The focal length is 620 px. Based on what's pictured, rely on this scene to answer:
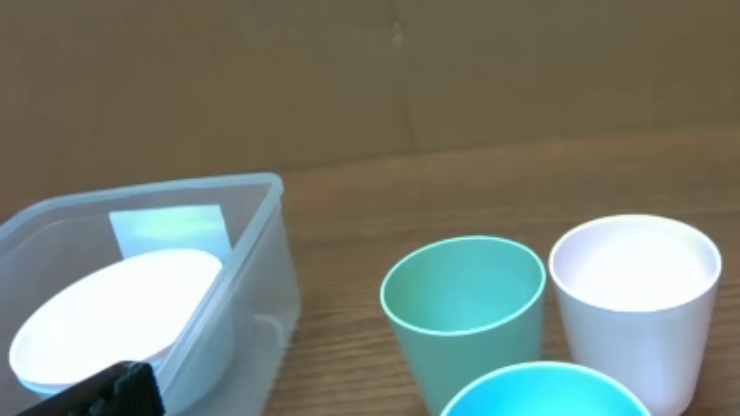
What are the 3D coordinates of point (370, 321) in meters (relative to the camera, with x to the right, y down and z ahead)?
(0.001, 0.075, 0.417)

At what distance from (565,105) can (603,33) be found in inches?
3.03

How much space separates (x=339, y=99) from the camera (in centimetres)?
62.4

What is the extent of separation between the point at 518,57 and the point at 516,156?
0.308 feet

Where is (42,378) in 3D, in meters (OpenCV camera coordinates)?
(-0.169, 0.089, 0.349)

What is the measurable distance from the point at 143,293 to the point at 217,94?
27.6 centimetres

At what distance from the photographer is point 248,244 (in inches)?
13.40

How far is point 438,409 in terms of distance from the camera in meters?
0.302

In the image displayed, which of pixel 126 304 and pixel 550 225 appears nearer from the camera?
pixel 126 304

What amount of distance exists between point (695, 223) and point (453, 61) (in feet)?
0.877

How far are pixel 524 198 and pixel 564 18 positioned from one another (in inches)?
6.85

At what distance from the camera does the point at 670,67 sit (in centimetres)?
53.9

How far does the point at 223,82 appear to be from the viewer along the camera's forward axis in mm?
639

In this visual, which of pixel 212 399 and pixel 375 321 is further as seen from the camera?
pixel 375 321

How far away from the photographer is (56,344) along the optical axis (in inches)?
15.13

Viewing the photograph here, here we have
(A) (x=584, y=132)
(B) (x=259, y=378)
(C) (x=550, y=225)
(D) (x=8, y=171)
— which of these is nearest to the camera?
(B) (x=259, y=378)

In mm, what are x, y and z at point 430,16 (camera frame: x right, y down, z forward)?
(57, -179, 563)

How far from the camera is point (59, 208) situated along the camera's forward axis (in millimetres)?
441

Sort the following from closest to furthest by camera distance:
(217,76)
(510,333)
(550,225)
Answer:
(510,333) < (550,225) < (217,76)

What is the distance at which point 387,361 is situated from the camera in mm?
378

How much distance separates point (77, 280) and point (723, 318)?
1.397 feet

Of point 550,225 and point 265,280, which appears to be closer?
point 265,280

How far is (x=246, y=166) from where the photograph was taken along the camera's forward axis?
684mm
